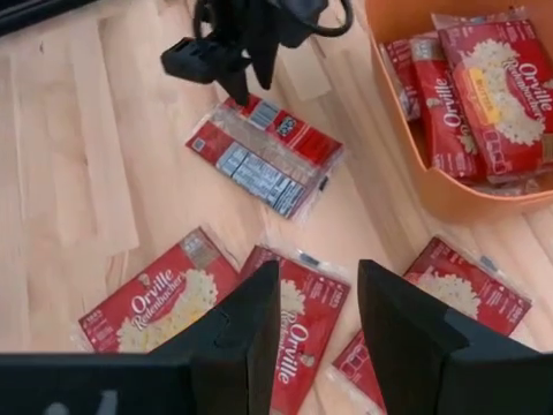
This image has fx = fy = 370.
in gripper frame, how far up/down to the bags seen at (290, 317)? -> 16.5 cm down.
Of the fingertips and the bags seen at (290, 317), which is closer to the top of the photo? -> The fingertips.
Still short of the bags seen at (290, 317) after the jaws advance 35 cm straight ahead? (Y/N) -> N.
